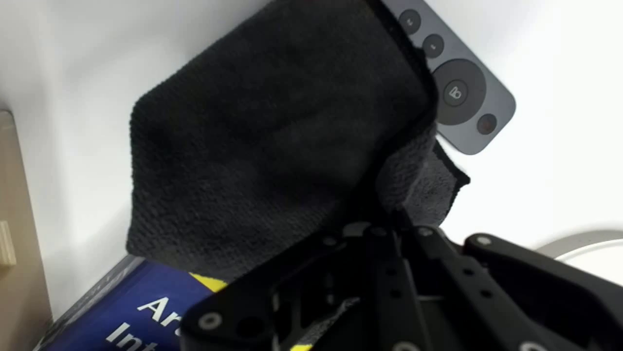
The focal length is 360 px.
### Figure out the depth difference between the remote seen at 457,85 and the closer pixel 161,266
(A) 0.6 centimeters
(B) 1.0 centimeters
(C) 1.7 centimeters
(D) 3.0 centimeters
D

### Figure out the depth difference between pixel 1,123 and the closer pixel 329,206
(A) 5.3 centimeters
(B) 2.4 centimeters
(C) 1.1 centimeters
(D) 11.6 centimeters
B

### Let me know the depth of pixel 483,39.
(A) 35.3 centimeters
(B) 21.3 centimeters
B

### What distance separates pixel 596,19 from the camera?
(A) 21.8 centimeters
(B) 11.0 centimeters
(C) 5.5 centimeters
A

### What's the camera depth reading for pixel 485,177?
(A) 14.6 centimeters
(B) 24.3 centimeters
B

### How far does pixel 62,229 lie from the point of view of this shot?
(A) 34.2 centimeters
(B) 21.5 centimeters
B

